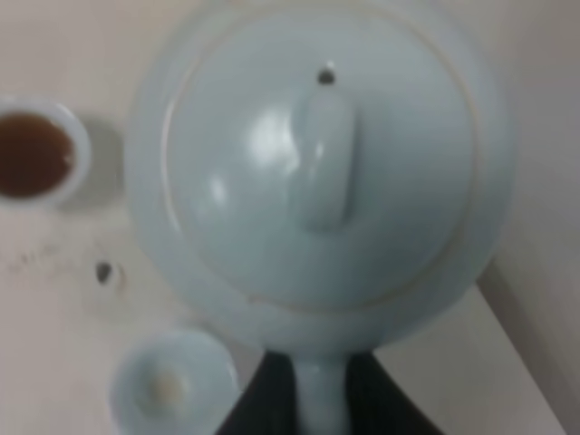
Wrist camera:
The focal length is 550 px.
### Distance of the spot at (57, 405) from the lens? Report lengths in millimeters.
Looks like 270 millimeters.

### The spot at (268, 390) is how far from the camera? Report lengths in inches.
Depth: 3.8 inches.

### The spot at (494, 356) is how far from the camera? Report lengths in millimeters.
Roughly 360 millimeters from the viewpoint.

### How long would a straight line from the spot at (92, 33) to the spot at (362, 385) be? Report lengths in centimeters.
The distance is about 27.5 centimeters.

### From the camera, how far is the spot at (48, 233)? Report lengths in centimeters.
The depth is 28.3 centimeters.

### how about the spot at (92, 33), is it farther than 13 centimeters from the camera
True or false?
true

